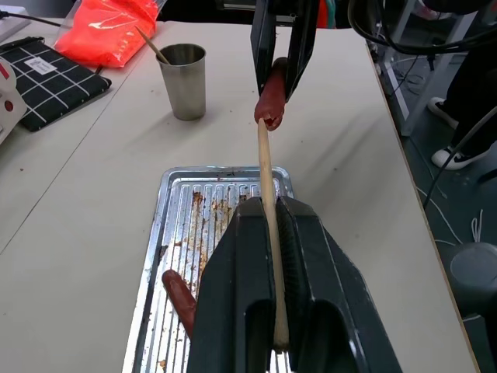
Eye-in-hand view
- depth at the cup: 14.7 in
- width of the cup: 1.9 in
- the cup major axis length: 3.8 in
